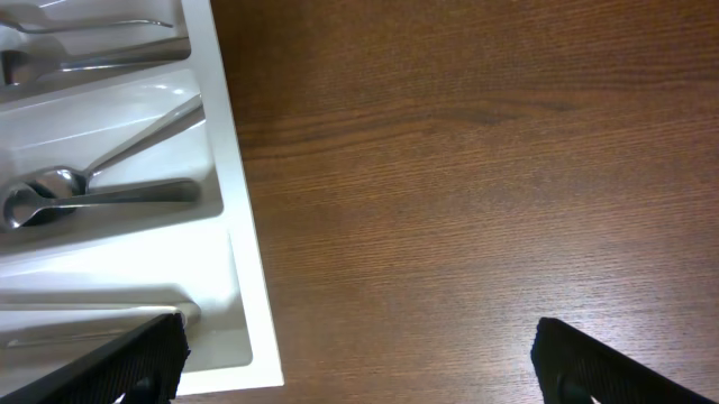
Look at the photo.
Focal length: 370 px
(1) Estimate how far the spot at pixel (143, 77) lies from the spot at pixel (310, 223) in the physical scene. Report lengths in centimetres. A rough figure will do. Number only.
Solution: 15
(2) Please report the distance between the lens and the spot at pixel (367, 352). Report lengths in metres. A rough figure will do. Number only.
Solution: 0.28
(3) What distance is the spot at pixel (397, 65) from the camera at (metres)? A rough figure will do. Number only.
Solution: 0.27
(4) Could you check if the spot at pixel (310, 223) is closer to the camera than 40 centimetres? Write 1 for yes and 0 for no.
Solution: 1
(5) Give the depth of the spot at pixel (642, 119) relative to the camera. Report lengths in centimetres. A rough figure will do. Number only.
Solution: 25
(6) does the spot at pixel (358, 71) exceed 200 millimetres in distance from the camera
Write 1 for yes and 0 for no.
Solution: 1
